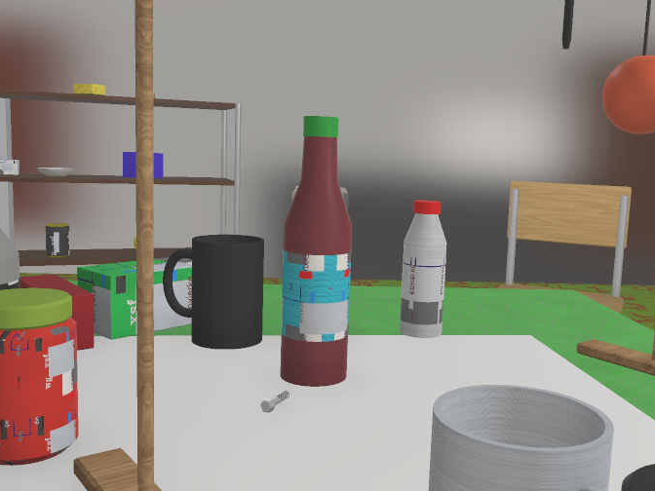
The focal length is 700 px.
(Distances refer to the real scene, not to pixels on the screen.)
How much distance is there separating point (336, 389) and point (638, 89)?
14.00 inches

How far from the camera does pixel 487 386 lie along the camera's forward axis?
0.311m

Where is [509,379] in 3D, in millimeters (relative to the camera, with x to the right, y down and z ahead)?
(167, 123, 640)

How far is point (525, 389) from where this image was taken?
1.013 feet

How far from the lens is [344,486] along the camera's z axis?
0.430m

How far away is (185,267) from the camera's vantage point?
79.1 centimetres

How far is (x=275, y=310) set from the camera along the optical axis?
88.8cm

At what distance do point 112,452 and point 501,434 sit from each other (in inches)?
9.96

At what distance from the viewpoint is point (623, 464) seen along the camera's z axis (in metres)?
0.469

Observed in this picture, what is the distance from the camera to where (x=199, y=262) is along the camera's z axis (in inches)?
27.91

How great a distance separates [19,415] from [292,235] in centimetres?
25.1

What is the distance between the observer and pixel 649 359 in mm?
672

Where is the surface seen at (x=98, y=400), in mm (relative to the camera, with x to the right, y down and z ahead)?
(-181, 123, 564)

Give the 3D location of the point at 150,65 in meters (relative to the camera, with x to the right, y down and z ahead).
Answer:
(-0.086, -0.088, 0.346)

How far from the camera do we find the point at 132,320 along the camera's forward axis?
0.749 meters
